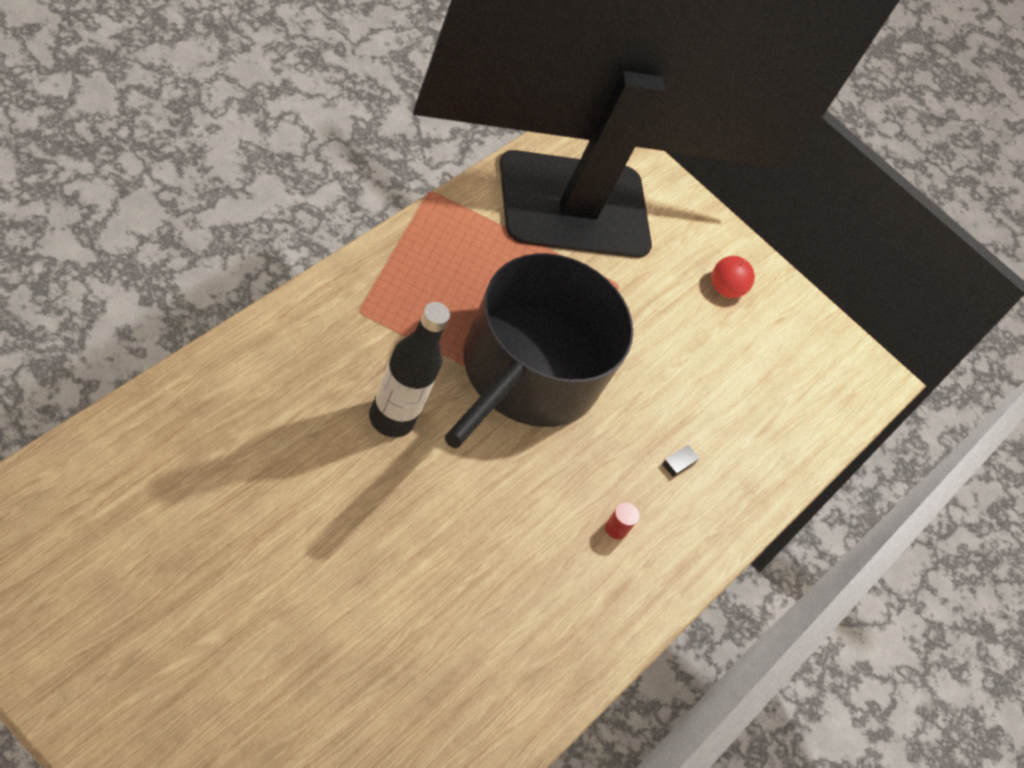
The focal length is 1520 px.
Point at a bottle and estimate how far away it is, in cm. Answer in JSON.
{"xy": [410, 375], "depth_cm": 179.1}
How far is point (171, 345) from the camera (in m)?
2.848
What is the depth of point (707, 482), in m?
2.007
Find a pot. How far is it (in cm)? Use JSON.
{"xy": [549, 336], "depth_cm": 205.7}
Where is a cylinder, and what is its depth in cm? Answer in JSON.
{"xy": [622, 521], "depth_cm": 188.5}
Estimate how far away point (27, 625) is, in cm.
163.9
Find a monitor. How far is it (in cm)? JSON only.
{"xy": [638, 95], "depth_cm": 197.9}
